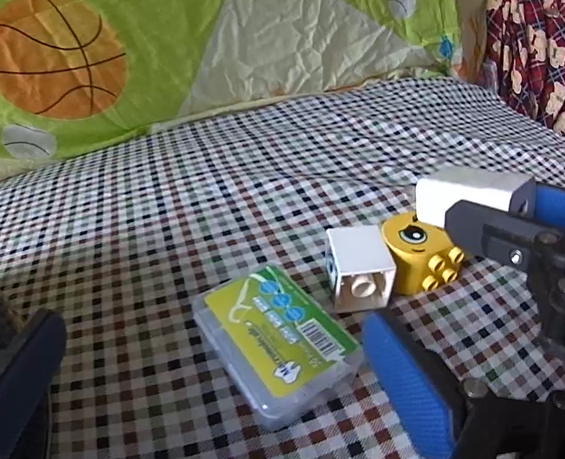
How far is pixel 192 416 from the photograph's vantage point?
0.492 ft

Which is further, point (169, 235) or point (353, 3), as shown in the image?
point (353, 3)

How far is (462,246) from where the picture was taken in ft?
0.44

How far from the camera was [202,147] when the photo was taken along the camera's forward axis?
1.231 ft

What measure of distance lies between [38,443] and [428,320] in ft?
0.69

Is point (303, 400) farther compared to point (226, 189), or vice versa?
point (226, 189)

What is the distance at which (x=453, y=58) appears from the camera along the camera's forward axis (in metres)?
0.53

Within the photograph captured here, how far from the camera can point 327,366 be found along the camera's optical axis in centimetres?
14.4

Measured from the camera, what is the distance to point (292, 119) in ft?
1.39

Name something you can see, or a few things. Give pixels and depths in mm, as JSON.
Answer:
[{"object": "yellow toy block", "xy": [423, 254], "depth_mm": 188}, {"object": "green label", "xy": [275, 346], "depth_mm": 153}, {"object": "white toy block", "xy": [360, 278], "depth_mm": 186}]

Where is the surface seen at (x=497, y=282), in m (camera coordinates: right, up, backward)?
(0.144, -0.036, -0.207)

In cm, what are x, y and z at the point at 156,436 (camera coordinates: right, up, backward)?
(-5.3, -9.7, -14.0)

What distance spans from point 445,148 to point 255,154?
20.4 centimetres

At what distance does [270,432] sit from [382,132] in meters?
0.33

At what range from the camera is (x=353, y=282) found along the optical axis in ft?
0.61

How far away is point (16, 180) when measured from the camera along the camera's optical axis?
0.35 m

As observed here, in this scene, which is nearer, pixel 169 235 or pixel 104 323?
pixel 104 323

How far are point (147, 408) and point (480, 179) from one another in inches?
7.22
